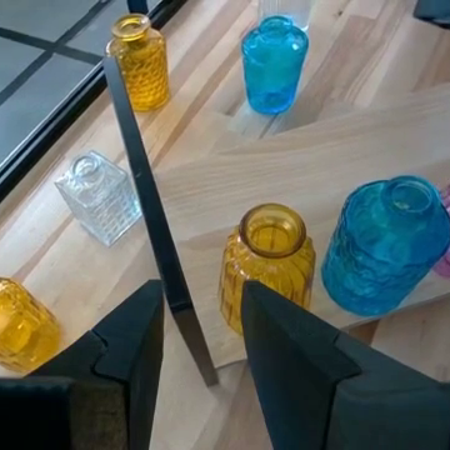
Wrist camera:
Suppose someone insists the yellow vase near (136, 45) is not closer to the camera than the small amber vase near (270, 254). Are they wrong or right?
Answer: right
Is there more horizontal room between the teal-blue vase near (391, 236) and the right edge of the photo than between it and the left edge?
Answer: no
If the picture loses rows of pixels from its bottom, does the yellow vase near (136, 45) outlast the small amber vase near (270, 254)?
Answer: yes
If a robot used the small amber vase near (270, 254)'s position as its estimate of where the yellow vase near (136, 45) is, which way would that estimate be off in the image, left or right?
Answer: right
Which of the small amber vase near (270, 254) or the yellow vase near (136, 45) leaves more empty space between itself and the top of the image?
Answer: the small amber vase
